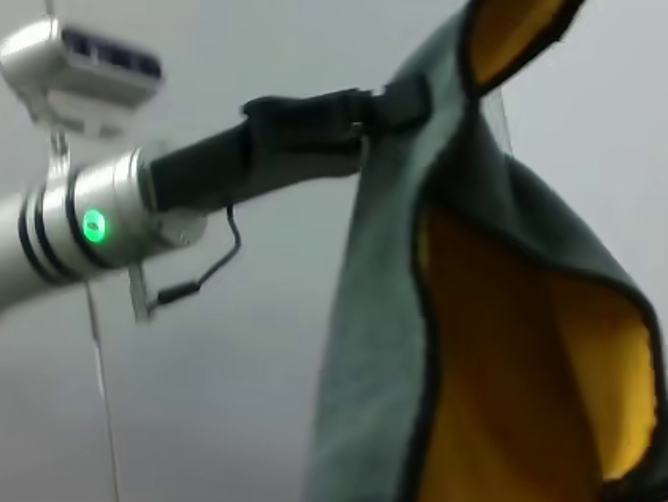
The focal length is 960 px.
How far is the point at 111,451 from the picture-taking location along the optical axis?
2.429 ft

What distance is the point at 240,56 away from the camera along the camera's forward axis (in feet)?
2.722

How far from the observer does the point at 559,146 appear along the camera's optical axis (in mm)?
812

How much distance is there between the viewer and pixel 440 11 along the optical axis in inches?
35.41

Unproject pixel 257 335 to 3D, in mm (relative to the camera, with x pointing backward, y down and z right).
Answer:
(-801, 71, -64)

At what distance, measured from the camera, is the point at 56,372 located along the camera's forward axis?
73.8cm

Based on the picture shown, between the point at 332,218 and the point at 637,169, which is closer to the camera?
the point at 637,169

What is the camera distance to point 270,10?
845 mm

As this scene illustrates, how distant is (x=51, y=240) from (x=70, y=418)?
24.6 cm

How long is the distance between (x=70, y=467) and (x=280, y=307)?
21.1cm

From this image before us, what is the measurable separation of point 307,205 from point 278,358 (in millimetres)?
135

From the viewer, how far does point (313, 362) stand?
0.811m

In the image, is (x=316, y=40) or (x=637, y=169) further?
(x=316, y=40)

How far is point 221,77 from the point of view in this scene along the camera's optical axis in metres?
0.822

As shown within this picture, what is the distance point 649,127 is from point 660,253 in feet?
0.300

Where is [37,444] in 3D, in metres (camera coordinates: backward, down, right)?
(-0.722, 0.145, -0.223)

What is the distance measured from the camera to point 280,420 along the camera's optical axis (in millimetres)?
793

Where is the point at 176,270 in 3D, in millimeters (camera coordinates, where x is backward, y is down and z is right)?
(-788, 16, -129)

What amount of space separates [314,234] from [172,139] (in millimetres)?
147

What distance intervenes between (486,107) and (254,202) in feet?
0.812
